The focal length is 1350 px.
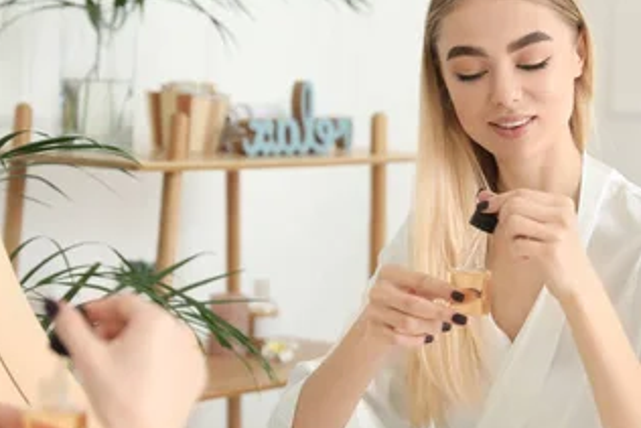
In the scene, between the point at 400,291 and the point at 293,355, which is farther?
the point at 293,355

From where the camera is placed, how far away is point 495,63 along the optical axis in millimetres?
990

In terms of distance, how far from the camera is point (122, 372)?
60 cm

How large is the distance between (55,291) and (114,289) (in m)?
0.05

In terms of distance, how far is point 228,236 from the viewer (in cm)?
143

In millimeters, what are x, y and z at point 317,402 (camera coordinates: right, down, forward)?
(-2, 151, 1081)

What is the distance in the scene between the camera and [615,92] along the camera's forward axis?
1.10m

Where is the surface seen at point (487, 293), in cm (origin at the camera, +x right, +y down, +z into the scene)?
(12, 6, 97)

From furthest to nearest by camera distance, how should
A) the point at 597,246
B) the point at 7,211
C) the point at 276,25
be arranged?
1. the point at 276,25
2. the point at 7,211
3. the point at 597,246

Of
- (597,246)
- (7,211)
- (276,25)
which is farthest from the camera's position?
(276,25)

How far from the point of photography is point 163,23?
144cm

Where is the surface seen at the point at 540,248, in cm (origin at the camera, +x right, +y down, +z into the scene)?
(15, 2, 91)

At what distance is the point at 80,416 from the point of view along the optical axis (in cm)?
70

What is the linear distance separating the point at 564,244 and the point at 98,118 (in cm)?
62

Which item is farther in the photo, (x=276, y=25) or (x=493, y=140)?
(x=276, y=25)

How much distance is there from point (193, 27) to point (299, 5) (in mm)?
114

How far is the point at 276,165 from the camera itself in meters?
1.40

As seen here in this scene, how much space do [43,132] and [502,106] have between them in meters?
0.49

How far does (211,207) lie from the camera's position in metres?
1.47

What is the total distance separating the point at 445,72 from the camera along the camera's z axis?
1049 mm

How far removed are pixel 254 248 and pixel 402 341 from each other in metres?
0.42

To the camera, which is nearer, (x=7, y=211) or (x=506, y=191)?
(x=506, y=191)

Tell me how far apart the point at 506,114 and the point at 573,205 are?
90 mm
